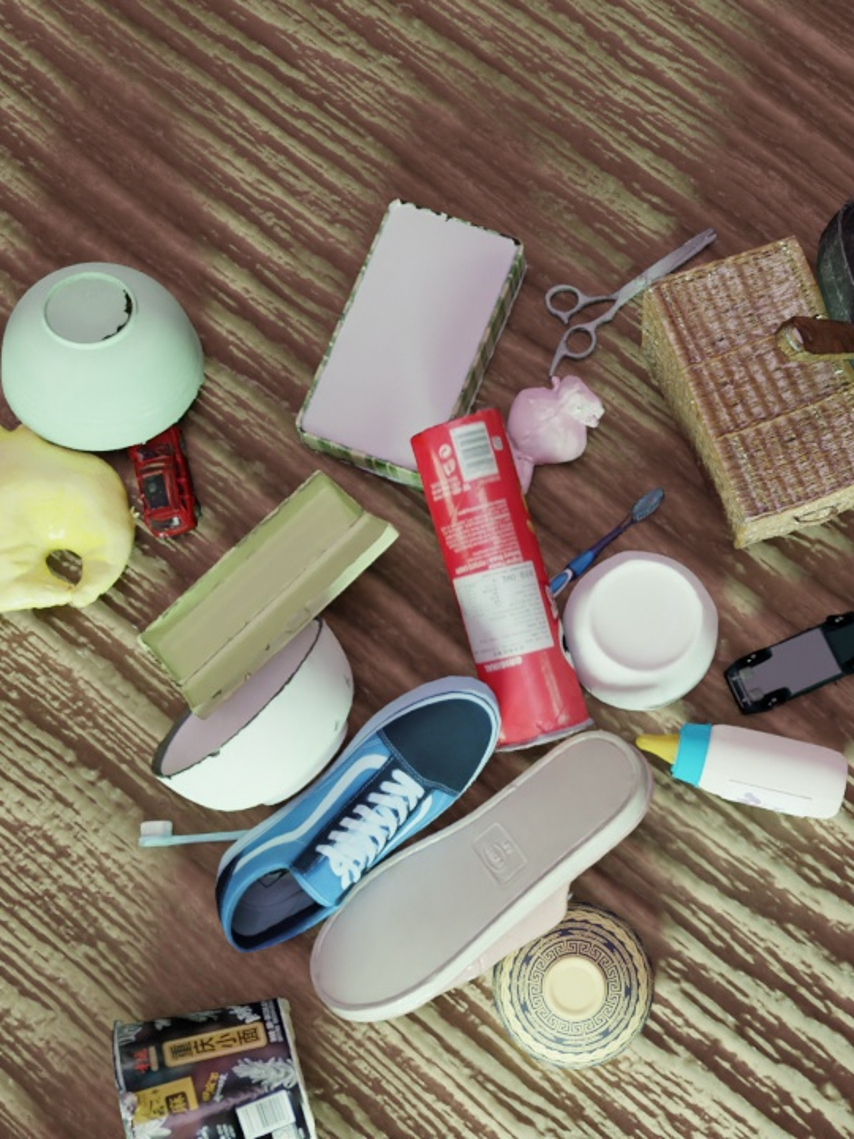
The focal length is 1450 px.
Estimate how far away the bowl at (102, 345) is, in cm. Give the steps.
Edge pixels: (0, 357), (203, 357)
Physical size parallel to the image plane ≈ 14.9 cm
Size in pixels = 203 − 0 = 203 px
Depth = focal length × physical size / size in pixels = 1450 × 14.9 / 203 = 106.4 cm
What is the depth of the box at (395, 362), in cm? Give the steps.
Edge pixels: (461, 219), (358, 467)
Physical size parallel to the image plane ≈ 20.3 cm
Size in pixels = √((461 − 358)² + (467 − 219)²) = 269 px
Depth = focal length × physical size / size in pixels = 1450 × 20.3 / 269 = 109.4 cm
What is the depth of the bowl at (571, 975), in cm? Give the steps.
Edge pixels: (512, 1040), (639, 939)
Physical size parallel to the image plane ≈ 10.9 cm
Size in pixels = √((639 − 512)² + (1040 − 939)²) = 162 px
Depth = focal length × physical size / size in pixels = 1450 × 10.9 / 162 = 97.6 cm
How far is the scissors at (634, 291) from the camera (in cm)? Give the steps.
Edge pixels: (549, 377), (713, 229)
Physical size parallel to the image plane ≈ 17.0 cm
Size in pixels = √((713 − 549)² + (377 − 229)²) = 221 px
Depth = focal length × physical size / size in pixels = 1450 × 17.0 / 221 = 111.5 cm
